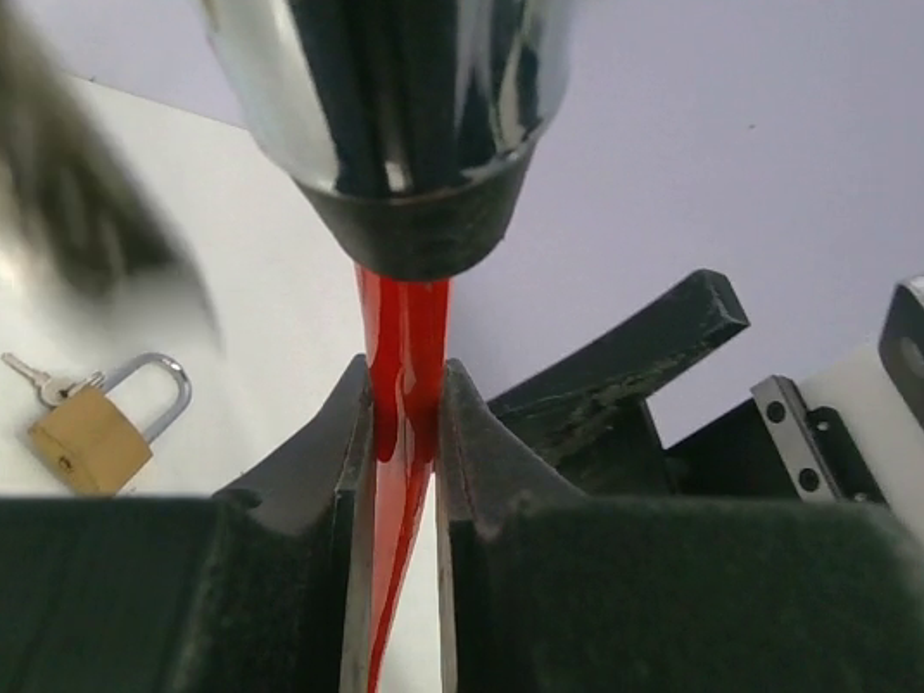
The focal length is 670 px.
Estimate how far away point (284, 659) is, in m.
0.054
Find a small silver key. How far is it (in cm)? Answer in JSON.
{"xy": [52, 389], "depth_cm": 38.0}
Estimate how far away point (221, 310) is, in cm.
52.3
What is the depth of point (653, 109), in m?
0.678
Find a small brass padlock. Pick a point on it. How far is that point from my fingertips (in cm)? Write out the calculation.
Where the fingertips would meet: at (406, 375), depth ≈ 14.9 cm
Small brass padlock: at (87, 441), depth ≈ 36.0 cm
Ahead = object depth − fingertip depth = 36.0 − 14.9 = 21.1 cm
Right of the fingertips ≈ -17.8 cm
Down from the fingertips ≈ 6.2 cm
Total distance = √(ahead² + right² + down²) = √(21.1² + (-17.8)² + 6.2²) = 28.3 cm
